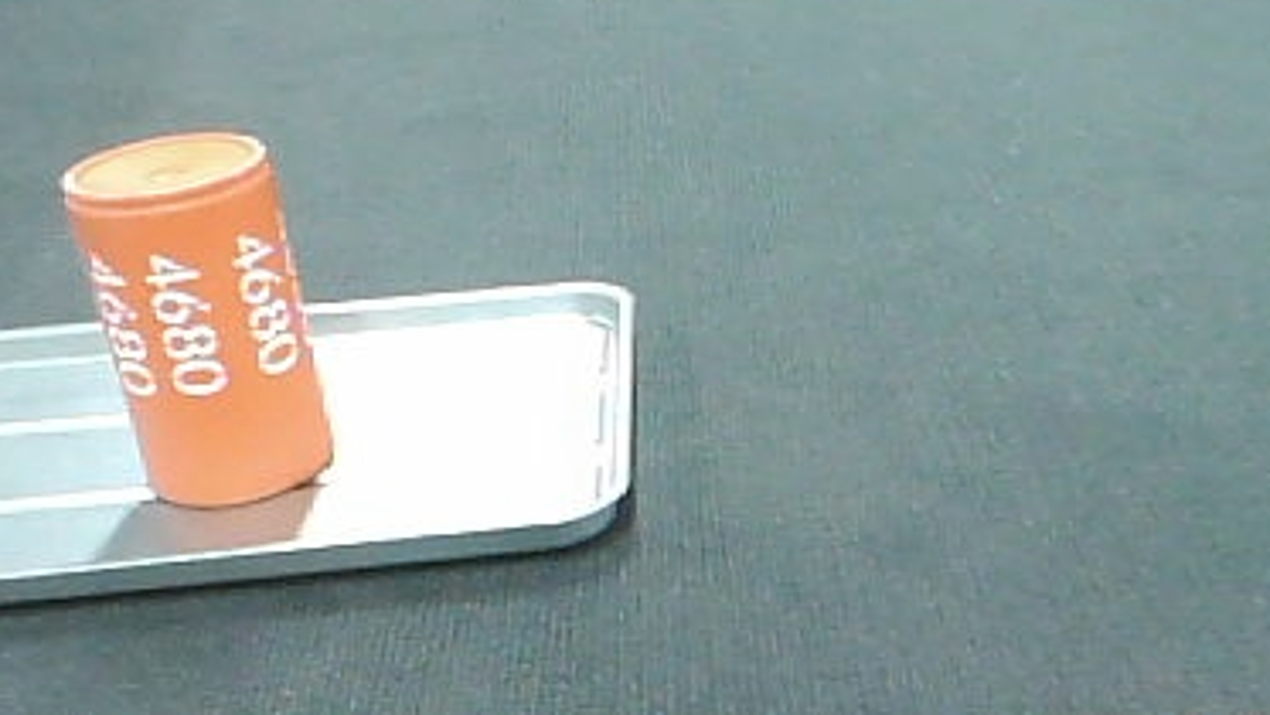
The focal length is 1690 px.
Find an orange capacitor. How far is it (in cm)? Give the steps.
Position in the image: (175, 212)
Opposite edges: (157, 137), (247, 497)
Apparent size = √((247 − 157)² + (497 − 137)²) = 371 px
Real size ≈ 8.9 cm
Depth = focal length × real size ÷ apparent size = 1690 × 8.9 ÷ 371 = 40.5 cm
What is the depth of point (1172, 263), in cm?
51.7
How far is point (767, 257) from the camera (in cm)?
54.4
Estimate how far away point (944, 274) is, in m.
0.521
